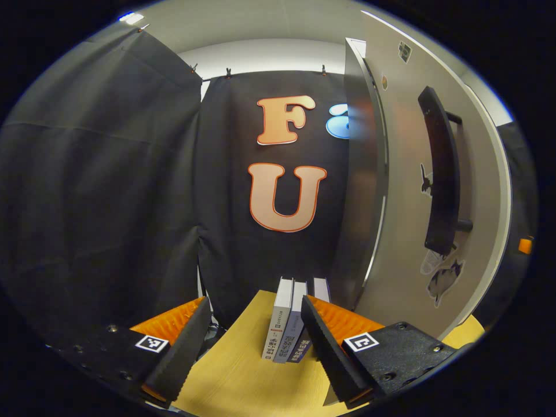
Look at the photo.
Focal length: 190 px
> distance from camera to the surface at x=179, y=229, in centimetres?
68.9 centimetres
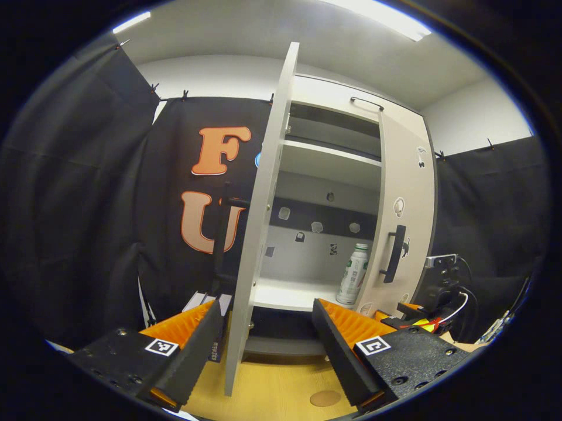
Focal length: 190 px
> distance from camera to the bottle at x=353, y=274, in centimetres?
45.2 centimetres
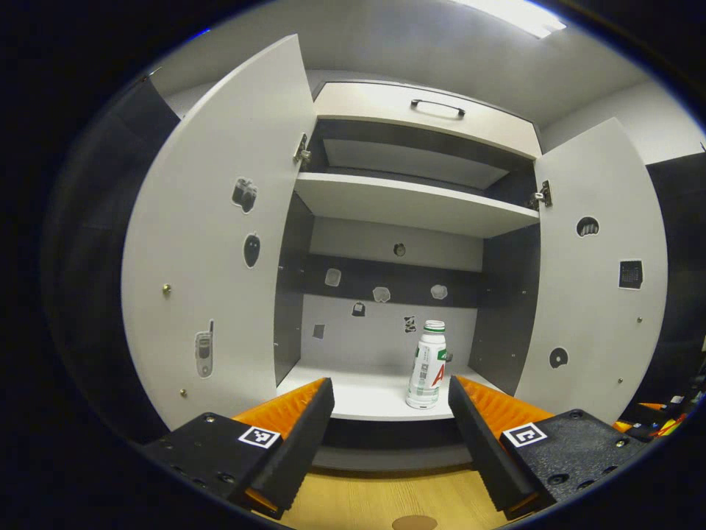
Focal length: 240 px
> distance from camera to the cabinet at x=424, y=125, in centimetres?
37.2 centimetres
